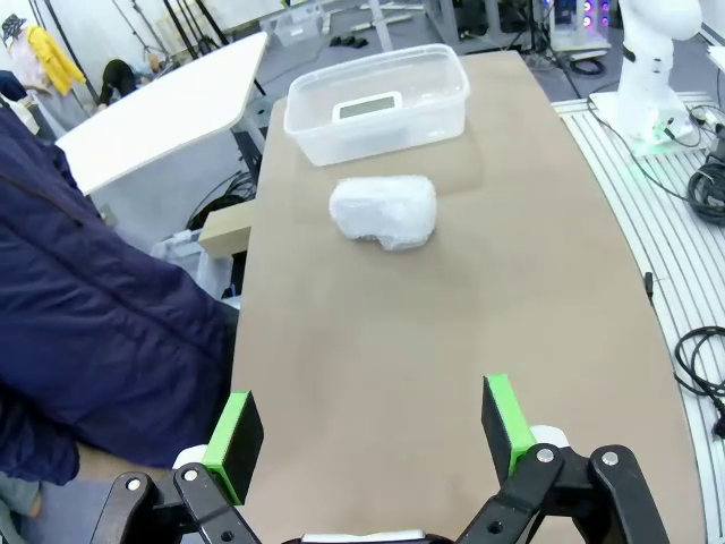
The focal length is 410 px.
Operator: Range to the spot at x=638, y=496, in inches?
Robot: Roughly 2.7 in.
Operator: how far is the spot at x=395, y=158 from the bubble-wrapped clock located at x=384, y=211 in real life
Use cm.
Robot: Roughly 20.0 cm.
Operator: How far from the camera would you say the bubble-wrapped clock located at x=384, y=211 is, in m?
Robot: Around 0.561 m.
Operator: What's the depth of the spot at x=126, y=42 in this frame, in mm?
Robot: It's roughly 3191 mm from the lens.
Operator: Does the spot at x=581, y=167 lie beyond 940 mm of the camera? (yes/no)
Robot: no
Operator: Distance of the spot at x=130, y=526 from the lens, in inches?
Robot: Depth: 3.0 in.
